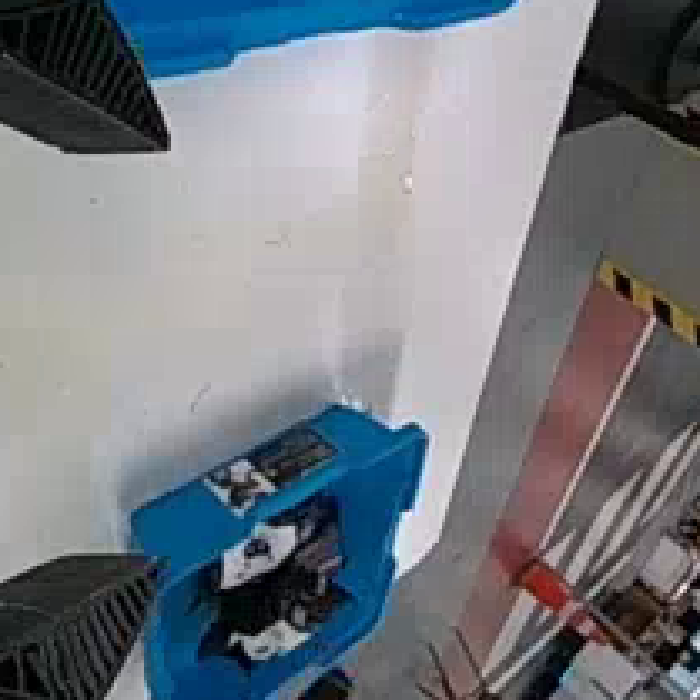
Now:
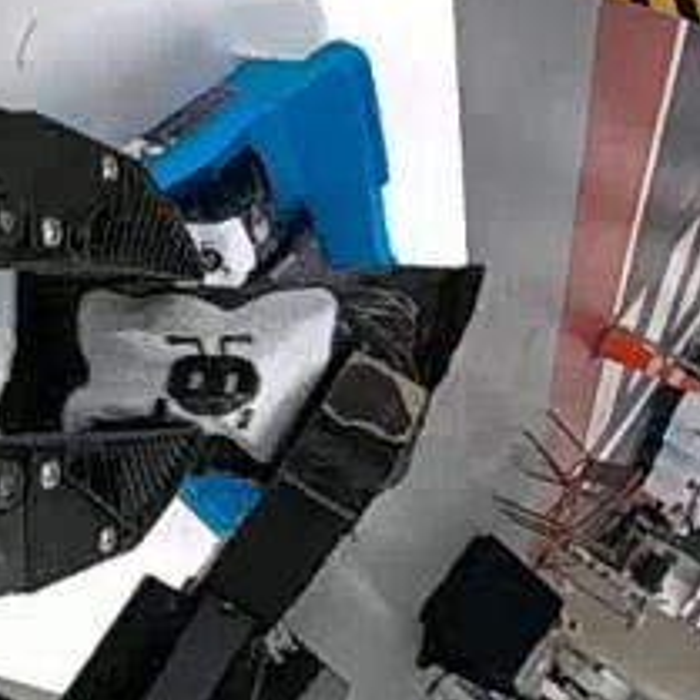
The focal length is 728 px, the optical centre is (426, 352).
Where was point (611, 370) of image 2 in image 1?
[524, 601]
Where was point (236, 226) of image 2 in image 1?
[289, 530]
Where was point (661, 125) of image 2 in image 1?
[621, 387]
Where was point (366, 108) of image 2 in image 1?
[412, 464]
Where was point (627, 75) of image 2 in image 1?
[601, 341]
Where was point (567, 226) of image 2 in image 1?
[518, 457]
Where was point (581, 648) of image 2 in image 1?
out of view
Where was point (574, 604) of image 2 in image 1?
out of view
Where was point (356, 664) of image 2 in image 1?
out of view
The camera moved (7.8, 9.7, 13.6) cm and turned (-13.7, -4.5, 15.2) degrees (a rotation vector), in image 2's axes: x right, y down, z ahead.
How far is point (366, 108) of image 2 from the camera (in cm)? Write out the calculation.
In image 1: (412, 464)
Lens distortion: small
Corrected for the turn = (412, 464) rotated by (13.7, 4.5, -15.2) degrees = (475, 283)
Parallax in y = 283 - 108 = 175 px
Pixels from centre = 283 - 352 = -69 px
Depth = (focal length × move down - pixels from centre × move ahead) / parallax = (728 × 9.7 - (-69) × 13.6) / 175 = (7061.6 - (-938.4)) / 175 = 8000 / 175 = 45.7 cm
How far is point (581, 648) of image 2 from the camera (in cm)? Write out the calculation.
In image 1: out of view, so can't triangulate
Depth ≈ 735.0 cm
